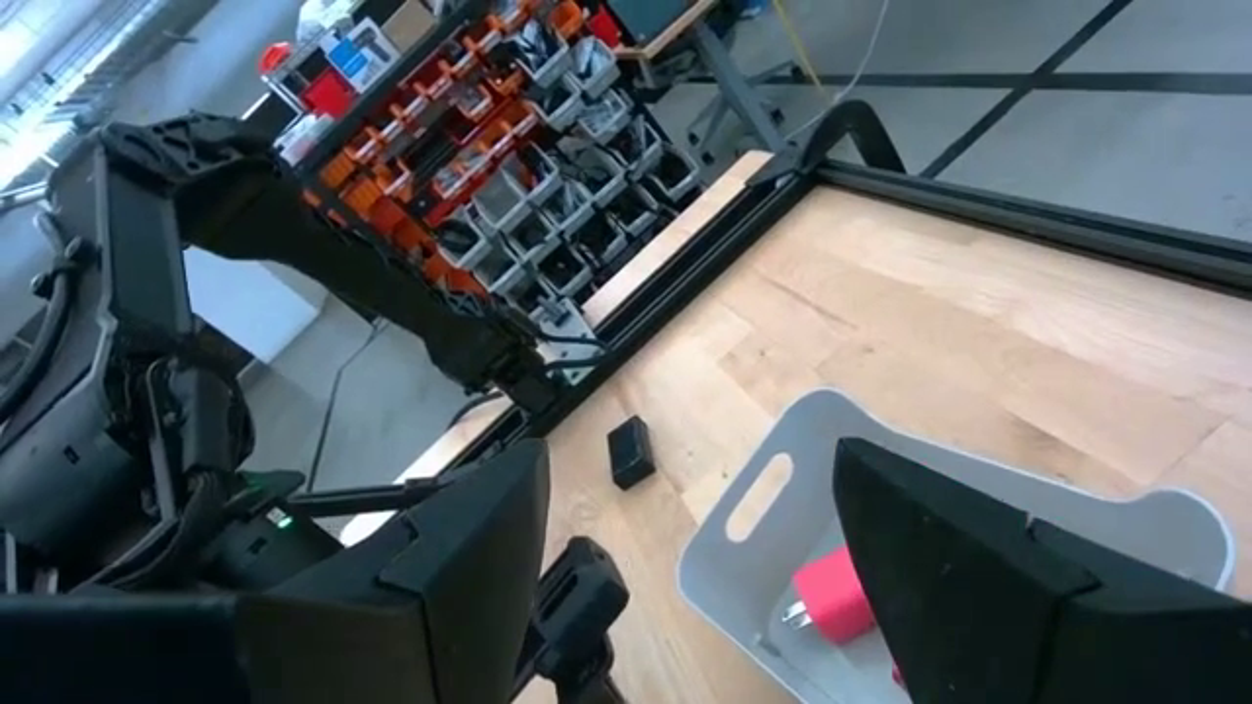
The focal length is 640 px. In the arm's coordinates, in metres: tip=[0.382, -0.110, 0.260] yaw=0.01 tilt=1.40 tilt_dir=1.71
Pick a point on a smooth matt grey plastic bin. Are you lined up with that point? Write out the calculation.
Smooth matt grey plastic bin: at (1166, 528)
Spot straight below the gripper: below the picture
Offset right in the picture: about 0.084 m
Offset up in the picture: about 0.074 m
Picture right, in the arm's axes = (cos(yaw), sin(yaw)) = (cos(0.01), sin(0.01)) = (1.000, 0.010)
Picture up, in the arm's axes = (-sin(yaw), cos(yaw)) = (-0.010, 1.000)
Move = offset right * picture right + offset up * picture up = 0.084 * (1.000, 0.010) + 0.074 * (-0.010, 1.000) = (0.083, 0.075) m
New position = tip + move = (0.382, -0.110) + (0.083, 0.075) = (0.465, -0.035) m
Distance to move = sqrt(0.083^2 + 0.075^2) = 0.112 m
Lined up (within 0.02 m)? 0.112 >= 0.02, so no
